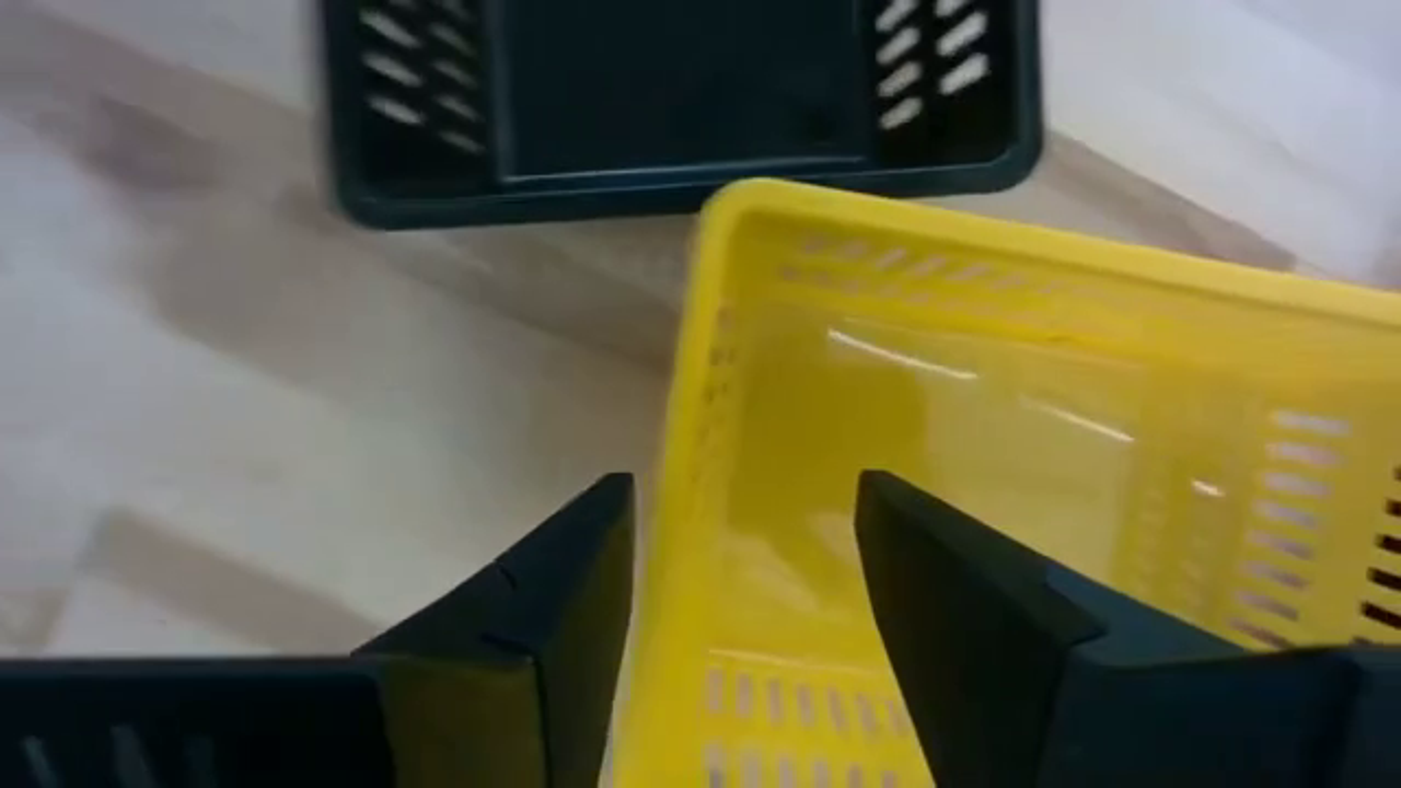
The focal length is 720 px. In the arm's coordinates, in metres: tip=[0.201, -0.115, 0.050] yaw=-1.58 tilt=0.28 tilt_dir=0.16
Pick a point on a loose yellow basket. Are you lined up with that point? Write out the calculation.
Loose yellow basket: pixel (1051, 504)
Where the gripper would land: (754, 449)
Error right in the image ≈ 0.075 m
Error up in the image ≈ -0.015 m
Image right, in the arm's axes = (cos(yaw), sin(yaw)) = (cos(-1.58), sin(-1.58)) = (-0.009, -1.000)
Image up, in the arm's axes = (-sin(yaw), cos(yaw)) = (1.000, -0.009)
Move = error right × image right + error up × image up = 0.075 × (-0.009, -1.000) + (-0.015) × (1.000, -0.009) = (-0.016, -0.075) m
Target = tip + move = (0.201, -0.115) + (-0.016, -0.075) = (0.185, -0.190) m
Length of the move = √((-0.016)² + (-0.075)²) = 0.077 m
Lined up (within 0.02 m)? 0.077 ≥ 0.02, so no
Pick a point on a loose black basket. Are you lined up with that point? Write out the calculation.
Loose black basket: pixel (681, 99)
Where the gripper would land: (754, 449)
Error right in the image ≈ -0.018 m
Error up in the image ≈ 0.084 m
Image right, in the arm's axes = (cos(yaw), sin(yaw)) = (cos(-1.58), sin(-1.58)) = (-0.009, -1.000)
Image up, in the arm's axes = (-sin(yaw), cos(yaw)) = (1.000, -0.009)
Move = error right × image right + error up × image up = -0.018 × (-0.009, -1.000) + 0.084 × (1.000, -0.009) = (0.084, 0.017) m
Target = tip + move = (0.201, -0.115) + (0.084, 0.017) = (0.285, -0.098) m
Length of the move = √(0.084² + 0.017²) = 0.086 m
Lined up (within 0.02 m)? 0.086 ≥ 0.02, so no
